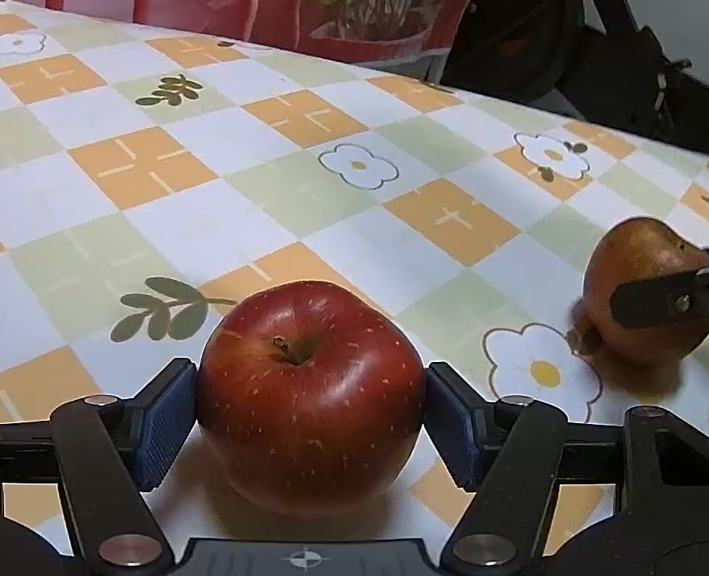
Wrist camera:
depth reading for the spot at 366,230 (millimeters): 280
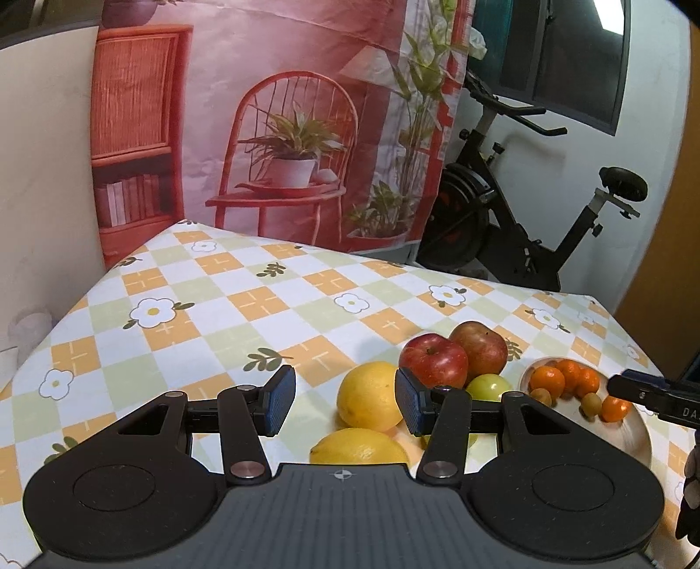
depth reading for the spot at 132,507 (millimeters): 41
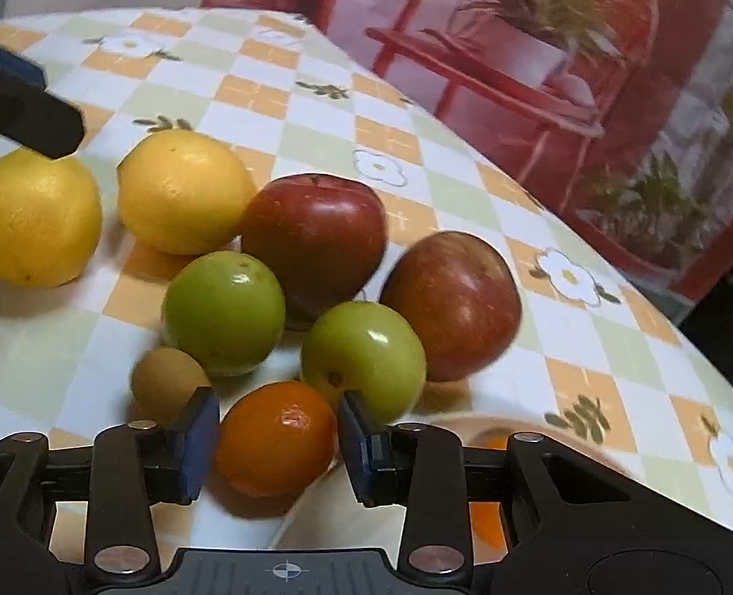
depth reading for the spot at 435,453 (millimeters): 92
